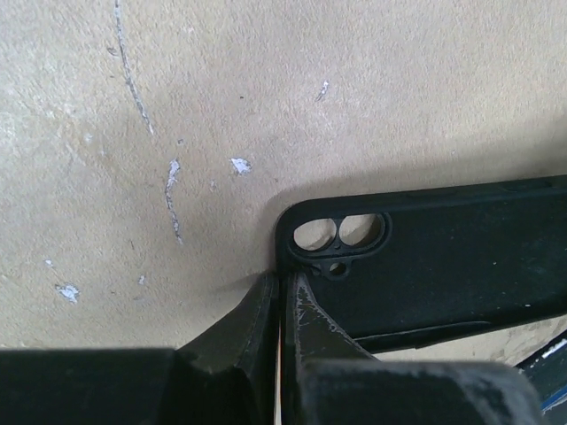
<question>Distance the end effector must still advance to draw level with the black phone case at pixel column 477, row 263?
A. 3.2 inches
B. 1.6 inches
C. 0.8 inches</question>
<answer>C</answer>
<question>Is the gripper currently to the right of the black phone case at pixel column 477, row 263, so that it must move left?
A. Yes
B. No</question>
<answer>B</answer>
